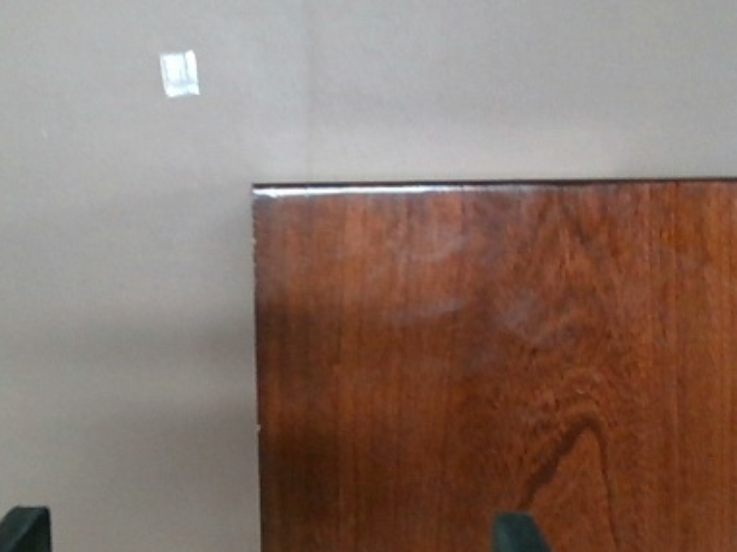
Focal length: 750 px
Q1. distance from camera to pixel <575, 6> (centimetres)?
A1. Its depth is about 54.6 centimetres.

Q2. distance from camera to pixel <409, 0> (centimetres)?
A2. Its depth is about 53.2 centimetres.

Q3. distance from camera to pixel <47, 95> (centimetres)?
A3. Its depth is about 51.2 centimetres.

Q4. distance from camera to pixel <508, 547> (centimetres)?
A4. Its depth is about 13.7 centimetres.

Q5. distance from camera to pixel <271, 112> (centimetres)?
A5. Its depth is about 53.2 centimetres.

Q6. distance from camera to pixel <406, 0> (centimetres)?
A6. Its depth is about 53.2 centimetres.

